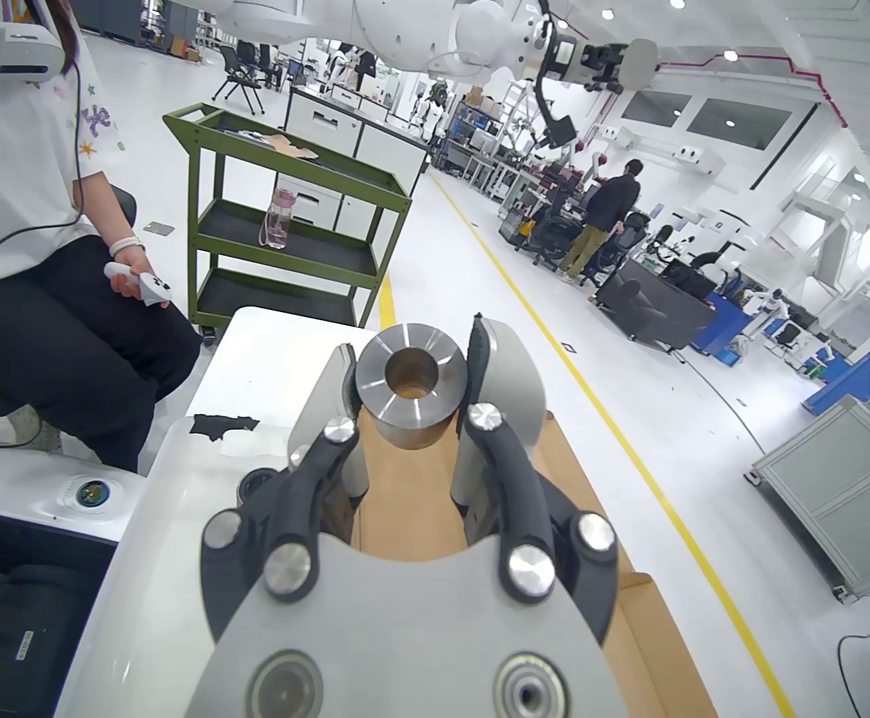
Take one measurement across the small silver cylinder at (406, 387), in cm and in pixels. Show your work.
True size ≈ 3.8 cm
Endpoints: (367, 410), (462, 356)
Size in pixels = √((462 - 367)² + (410 - 356)²) = 109 px
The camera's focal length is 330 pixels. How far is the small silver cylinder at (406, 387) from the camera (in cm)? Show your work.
Depth = focal length × true size / size in pixels = 330 × 3.8 / 109 = 11.5 cm
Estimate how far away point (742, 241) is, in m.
2.49
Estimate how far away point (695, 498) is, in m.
1.60
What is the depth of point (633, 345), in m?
2.98
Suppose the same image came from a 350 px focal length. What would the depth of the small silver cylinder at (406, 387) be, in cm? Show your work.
Depth = focal length × true size / size in pixels = 350 × 3.8 / 109 = 12.2 cm
